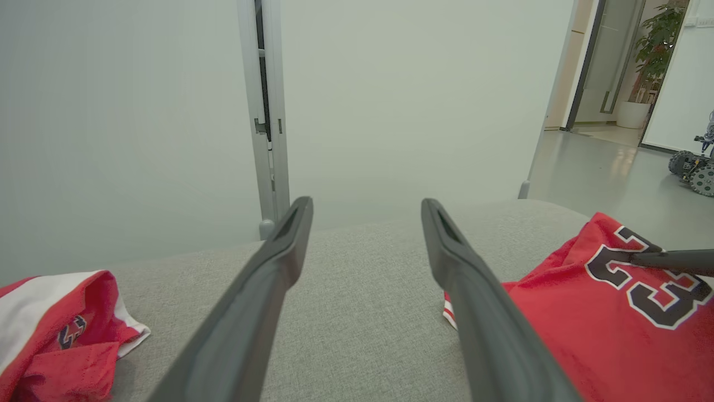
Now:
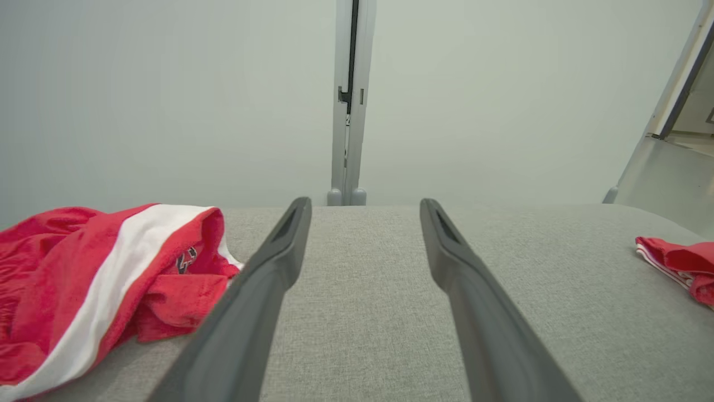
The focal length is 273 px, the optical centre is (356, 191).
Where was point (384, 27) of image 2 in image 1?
[292, 59]
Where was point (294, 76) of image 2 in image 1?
[206, 112]
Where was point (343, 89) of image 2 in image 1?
[260, 121]
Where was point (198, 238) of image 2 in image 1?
[82, 307]
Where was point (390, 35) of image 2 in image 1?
[299, 66]
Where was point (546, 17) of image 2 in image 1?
[440, 41]
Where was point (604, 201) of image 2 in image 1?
[520, 195]
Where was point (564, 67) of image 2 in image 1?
[462, 83]
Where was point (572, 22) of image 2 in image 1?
[462, 44]
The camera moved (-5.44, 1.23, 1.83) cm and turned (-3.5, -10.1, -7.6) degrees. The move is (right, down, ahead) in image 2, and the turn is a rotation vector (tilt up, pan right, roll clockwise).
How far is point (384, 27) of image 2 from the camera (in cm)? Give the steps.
Match in image 1: (292, 59)
Lens distortion: small
With the camera's turn undone = (292, 59) rotated by (3.5, 10.1, 7.6) degrees = (359, 36)
Shift in x = 359 - 384 = -25 px
Pixels from centre = 359 - 356 = 3 px
Depth = (focal length · move right - pixels from centre · move ahead) / shift = (273 · (-5.44) - 3 · 1.83) / (-25) = (-1485.12 - 5.49) / (-25) = -1490.61 / (-25) = 59.6 cm
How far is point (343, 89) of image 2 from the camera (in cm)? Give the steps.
Match in image 1: (260, 121)
Lens distortion: small
With the camera's turn undone = (260, 121) rotated by (3.5, 10.1, 7.6) degrees = (321, 98)
Shift in x = 321 - 343 = -22 px
Pixels from centre = 321 - 356 = -35 px
Depth = (focal length · move right - pixels from centre · move ahead) / shift = (273 · (-5.44) - (-35) · 1.83) / (-22) = (-1485.12 - (-64.05)) / (-22) = -1421.07 / (-22) = 64.6 cm
